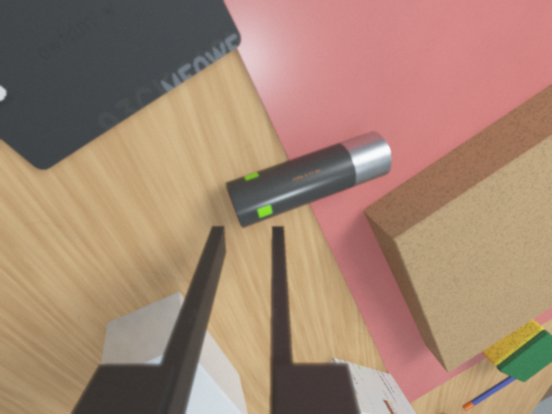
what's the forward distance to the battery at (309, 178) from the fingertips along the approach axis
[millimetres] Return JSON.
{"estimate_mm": 10}
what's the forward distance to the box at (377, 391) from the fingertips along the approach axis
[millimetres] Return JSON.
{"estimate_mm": 57}
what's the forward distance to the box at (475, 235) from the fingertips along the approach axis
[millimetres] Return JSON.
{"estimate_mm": 36}
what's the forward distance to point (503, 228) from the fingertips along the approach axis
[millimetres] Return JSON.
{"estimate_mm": 42}
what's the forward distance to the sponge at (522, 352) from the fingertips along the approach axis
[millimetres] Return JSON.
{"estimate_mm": 105}
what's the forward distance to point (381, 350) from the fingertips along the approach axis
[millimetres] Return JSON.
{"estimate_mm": 82}
